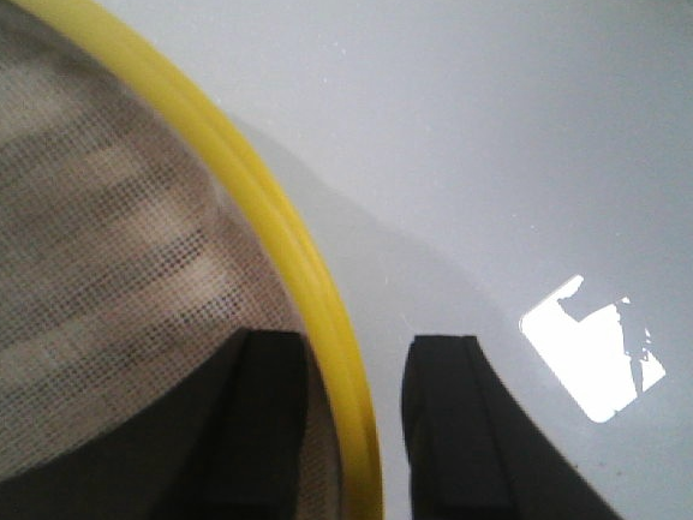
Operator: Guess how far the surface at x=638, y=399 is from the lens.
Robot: The surface at x=638, y=399 sits about 0.213 m away.
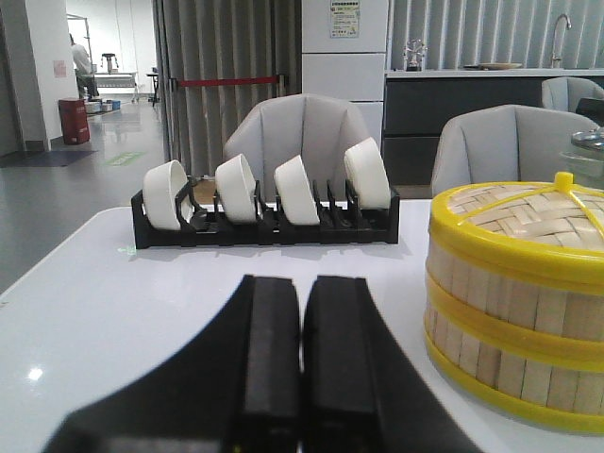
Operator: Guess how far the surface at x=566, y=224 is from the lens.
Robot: The surface at x=566, y=224 sits about 0.355 m away.
